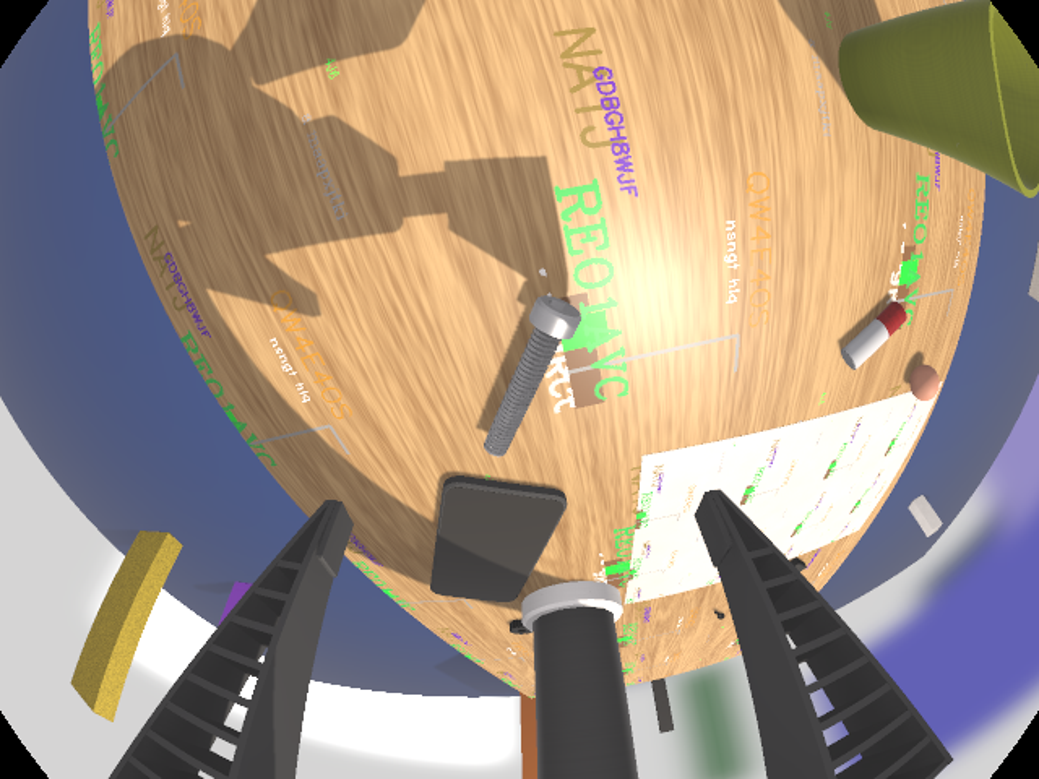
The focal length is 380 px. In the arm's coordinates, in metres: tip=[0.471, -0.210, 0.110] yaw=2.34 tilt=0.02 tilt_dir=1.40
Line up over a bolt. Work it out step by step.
Bolt: at (531, 369)
Going straight down, the gripper lands at: (517, 355)
Gap right in the picture ≈ 0.006 m
Gap up in the picture ≈ 0.002 m
Picture right, in the arm's axes = (cos(yaw), sin(yaw)) = (cos(2.34), sin(2.34)) = (-0.696, 0.718)
Picture up, in the arm's axes = (-sin(yaw), cos(yaw)) = (-0.718, -0.696)
Move = gap right × picture right + gap up × picture up = 0.006 × (-0.696, 0.718) + 0.002 × (-0.718, -0.696) = (-0.006, 0.003) m
Target = tip + move = (0.471, -0.210) + (-0.006, 0.003) = (0.465, -0.207) m
Length of the move = √((-0.006)² + 0.003²) = 0.007 m
Lined up before the move (within 0.02 m)? 0.007 < 0.02, so yes
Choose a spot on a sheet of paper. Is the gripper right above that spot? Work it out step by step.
Sheet of paper: at (775, 484)
Going straight down, the gripper lands at: (517, 355)
Gap right in the picture ≈ 0.181 m
Gap up in the picture ≈ -0.108 m
Picture right, in the arm's axes = (cos(yaw), sin(yaw)) = (cos(2.34), sin(2.34)) = (-0.696, 0.718)
Picture up, in the arm's axes = (-sin(yaw), cos(yaw)) = (-0.718, -0.696)
Move = gap right × picture right + gap up × picture up = 0.181 × (-0.696, 0.718) + (-0.108) × (-0.718, -0.696) = (-0.048, 0.205) m
Target = tip + move = (0.471, -0.210) + (-0.048, 0.205) = (0.423, -0.005) m
Length of the move = √((-0.048)² + 0.205²) = 0.211 m
Lined up (within 0.02 m)? 0.211 ≥ 0.02, so no
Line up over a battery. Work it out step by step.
Battery: at (874, 335)
Going straight down, the gripper lands at: (517, 355)
Gap right in the picture ≈ 0.197 m
Gap up in the picture ≈ 0.017 m
Picture right, in the arm's axes = (cos(yaw), sin(yaw)) = (cos(2.34), sin(2.34)) = (-0.696, 0.718)
Picture up, in the arm's axes = (-sin(yaw), cos(yaw)) = (-0.718, -0.696)
Move = gap right × picture right + gap up × picture up = 0.197 × (-0.696, 0.718) + 0.017 × (-0.718, -0.696) = (-0.149, 0.130) m
Target = tip + move = (0.471, -0.210) + (-0.149, 0.130) = (0.322, -0.080) m
Length of the move = √((-0.149)² + 0.130²) = 0.198 m
Lined up before the move (within 0.02 m)? 0.198 ≥ 0.02, so no
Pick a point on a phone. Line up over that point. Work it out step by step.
Phone: at (491, 536)
Going straight down, the gripper lands at: (517, 355)
Gap right in the picture ≈ -0.021 m
Gap up in the picture ≈ -0.122 m
Picture right, in the arm's axes = (cos(yaw), sin(yaw)) = (cos(2.34), sin(2.34)) = (-0.696, 0.718)
Picture up, in the arm's axes = (-sin(yaw), cos(yaw)) = (-0.718, -0.696)
Move = gap right × picture right + gap up × picture up = -0.021 × (-0.696, 0.718) + (-0.122) × (-0.718, -0.696) = (0.102, 0.070) m
Target = tip + move = (0.471, -0.210) + (0.102, 0.070) = (0.573, -0.140) m
Length of the move = √(0.102² + 0.070²) = 0.124 m
Lined up before the move (within 0.02 m)? 0.124 ≥ 0.02, so no
